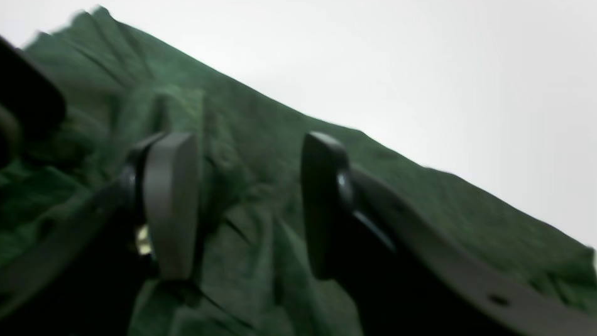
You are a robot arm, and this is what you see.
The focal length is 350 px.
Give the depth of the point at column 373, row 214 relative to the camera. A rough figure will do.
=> 80 mm
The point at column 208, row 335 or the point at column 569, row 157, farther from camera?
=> The point at column 569, row 157
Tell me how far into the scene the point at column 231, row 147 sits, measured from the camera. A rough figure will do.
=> 220 mm
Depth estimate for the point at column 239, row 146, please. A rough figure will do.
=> 222 mm
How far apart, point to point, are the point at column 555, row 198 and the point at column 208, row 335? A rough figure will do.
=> 227 mm
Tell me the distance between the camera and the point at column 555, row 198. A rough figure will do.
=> 229 mm
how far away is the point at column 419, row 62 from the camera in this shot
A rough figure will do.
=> 250 mm
